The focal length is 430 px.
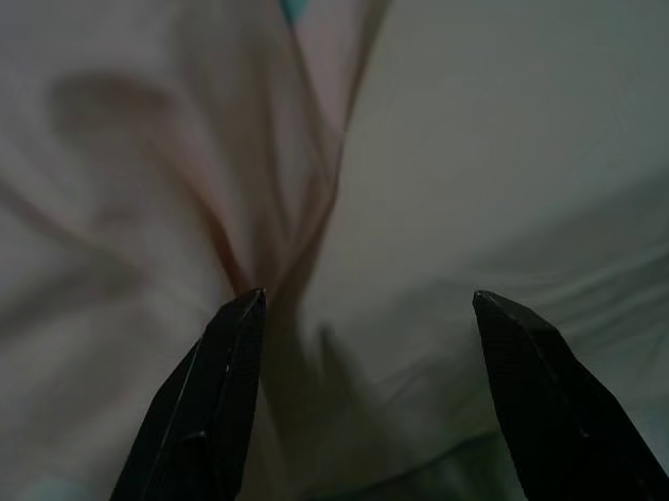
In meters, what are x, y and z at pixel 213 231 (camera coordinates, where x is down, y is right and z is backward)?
(-0.005, -0.033, -0.117)

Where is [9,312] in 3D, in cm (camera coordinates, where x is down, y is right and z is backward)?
(1.4, -7.5, -9.9)

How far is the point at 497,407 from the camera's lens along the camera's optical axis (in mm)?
86

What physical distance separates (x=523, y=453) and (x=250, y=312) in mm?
62

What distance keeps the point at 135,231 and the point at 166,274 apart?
15mm

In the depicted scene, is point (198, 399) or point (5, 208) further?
point (5, 208)

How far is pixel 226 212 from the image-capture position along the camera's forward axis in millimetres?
117

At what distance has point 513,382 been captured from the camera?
90mm

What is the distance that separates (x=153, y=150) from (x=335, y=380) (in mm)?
96

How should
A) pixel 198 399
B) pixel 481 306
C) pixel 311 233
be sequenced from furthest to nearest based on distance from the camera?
pixel 311 233
pixel 481 306
pixel 198 399

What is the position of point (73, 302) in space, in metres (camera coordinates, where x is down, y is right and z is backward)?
(0.013, -0.065, -0.106)

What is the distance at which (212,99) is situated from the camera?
11.6cm

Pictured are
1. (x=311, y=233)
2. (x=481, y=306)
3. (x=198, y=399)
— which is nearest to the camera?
(x=198, y=399)

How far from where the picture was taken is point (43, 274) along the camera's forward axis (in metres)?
0.103

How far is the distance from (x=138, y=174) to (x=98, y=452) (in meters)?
0.067

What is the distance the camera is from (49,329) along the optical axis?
105 millimetres

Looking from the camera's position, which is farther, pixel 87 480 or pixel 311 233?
pixel 311 233

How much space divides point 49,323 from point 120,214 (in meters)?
0.032

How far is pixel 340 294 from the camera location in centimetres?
15.0

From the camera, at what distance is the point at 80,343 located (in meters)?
0.108

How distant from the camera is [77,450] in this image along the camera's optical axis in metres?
0.093

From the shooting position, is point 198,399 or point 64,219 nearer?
point 198,399

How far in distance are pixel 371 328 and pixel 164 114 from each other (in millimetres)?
95
